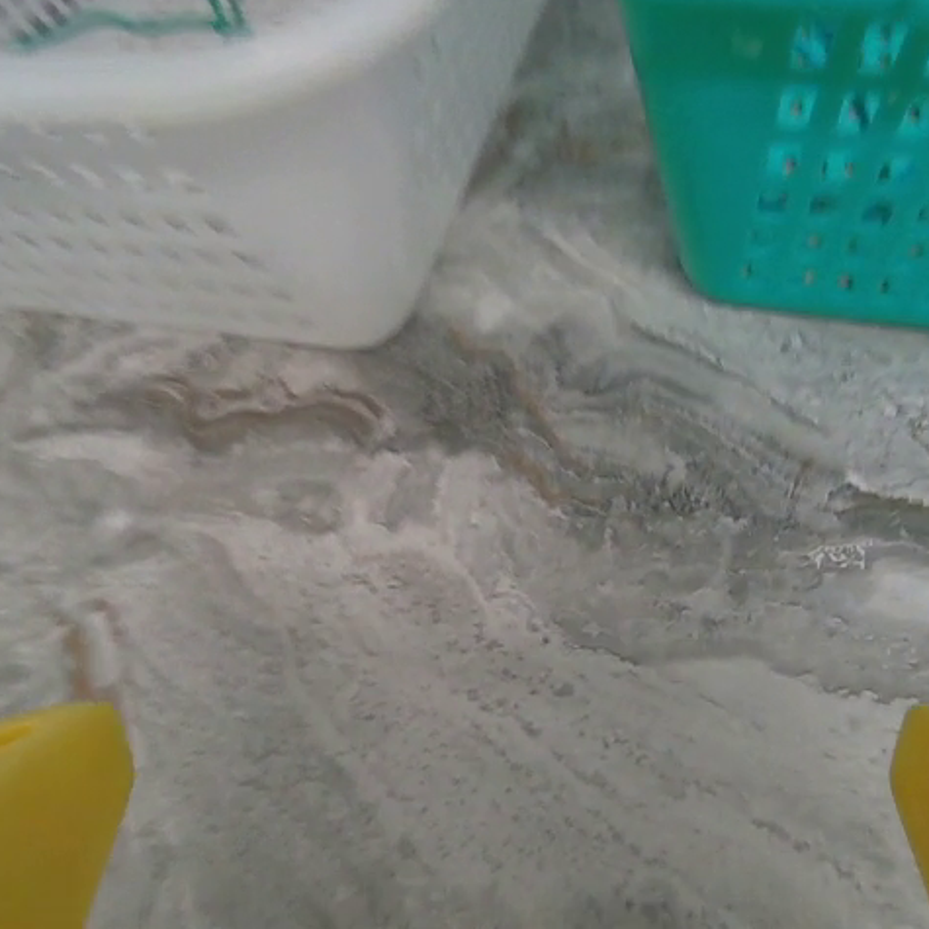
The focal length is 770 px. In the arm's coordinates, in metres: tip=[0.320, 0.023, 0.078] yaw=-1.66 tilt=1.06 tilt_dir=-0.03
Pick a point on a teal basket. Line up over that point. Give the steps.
Teal basket: at (879, 169)
Where the gripper would land: (541, 838)
Offset right in the image ≈ 0.070 m
Offset up in the image ≈ 0.104 m
Image right, in the arm's axes = (cos(yaw), sin(yaw)) = (cos(-1.66), sin(-1.66)) = (-0.089, -0.996)
Image up, in the arm's axes = (-sin(yaw), cos(yaw)) = (0.996, -0.089)
Move = offset right × image right + offset up × image up = 0.070 × (-0.089, -0.996) + 0.104 × (0.996, -0.089) = (0.097, -0.079) m
New position = tip + move = (0.320, 0.023) + (0.097, -0.079) = (0.417, -0.056) m
Distance to move = √(0.097² + (-0.079)²) = 0.125 m
Lined up before the move (within 0.02 m)? 0.125 ≥ 0.02, so no
